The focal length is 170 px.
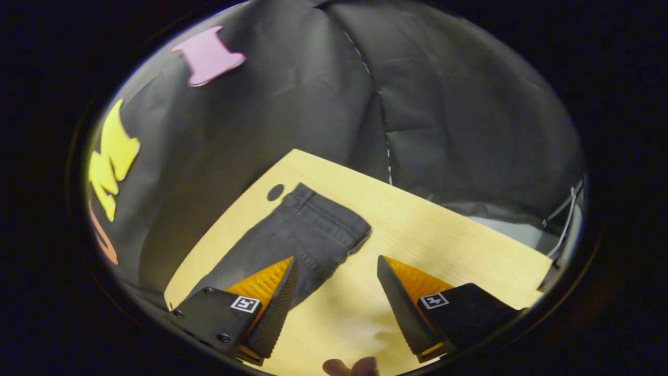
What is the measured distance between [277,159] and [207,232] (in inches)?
14.38

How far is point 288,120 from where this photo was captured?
462 millimetres

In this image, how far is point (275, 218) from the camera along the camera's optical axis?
0.294m

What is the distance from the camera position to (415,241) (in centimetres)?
17.3

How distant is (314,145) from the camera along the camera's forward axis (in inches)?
21.30

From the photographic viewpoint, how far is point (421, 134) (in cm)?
58.4

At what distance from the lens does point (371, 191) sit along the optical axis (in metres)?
0.259

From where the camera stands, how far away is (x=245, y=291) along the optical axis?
77 millimetres

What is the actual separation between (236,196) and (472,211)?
45.36 inches

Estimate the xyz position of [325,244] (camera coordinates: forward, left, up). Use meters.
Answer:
(0.216, 0.013, -0.079)

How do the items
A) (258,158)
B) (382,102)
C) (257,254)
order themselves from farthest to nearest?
(382,102) > (258,158) > (257,254)

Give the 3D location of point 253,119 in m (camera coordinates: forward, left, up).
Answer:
(0.394, 0.230, 0.233)

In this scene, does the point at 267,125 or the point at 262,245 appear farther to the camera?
the point at 267,125

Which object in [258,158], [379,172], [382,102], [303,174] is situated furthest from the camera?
[379,172]

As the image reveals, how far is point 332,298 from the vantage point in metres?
0.163

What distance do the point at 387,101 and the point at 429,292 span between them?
66.8 cm

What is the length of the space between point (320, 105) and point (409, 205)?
1.476 feet

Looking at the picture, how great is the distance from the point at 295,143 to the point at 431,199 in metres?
0.817

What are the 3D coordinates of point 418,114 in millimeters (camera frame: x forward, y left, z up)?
(518, -314, 333)

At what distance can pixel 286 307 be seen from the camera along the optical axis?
0.289 ft

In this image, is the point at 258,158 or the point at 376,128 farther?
the point at 376,128

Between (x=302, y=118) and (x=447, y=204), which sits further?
(x=447, y=204)

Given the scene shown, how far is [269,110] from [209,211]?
391 millimetres
